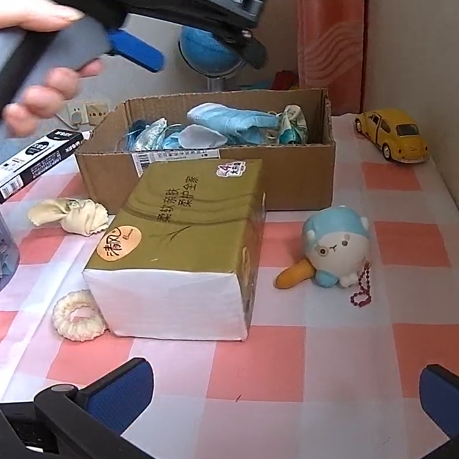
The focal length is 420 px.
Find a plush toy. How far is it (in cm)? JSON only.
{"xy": [334, 235], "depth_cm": 26.8}
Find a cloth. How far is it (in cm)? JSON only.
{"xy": [319, 390], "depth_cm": 22.6}
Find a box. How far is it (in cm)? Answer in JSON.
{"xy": [173, 270], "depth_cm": 21.8}
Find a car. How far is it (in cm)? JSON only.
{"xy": [393, 132], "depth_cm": 41.6}
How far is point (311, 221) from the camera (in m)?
0.278
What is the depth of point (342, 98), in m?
0.893
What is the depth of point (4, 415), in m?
0.066
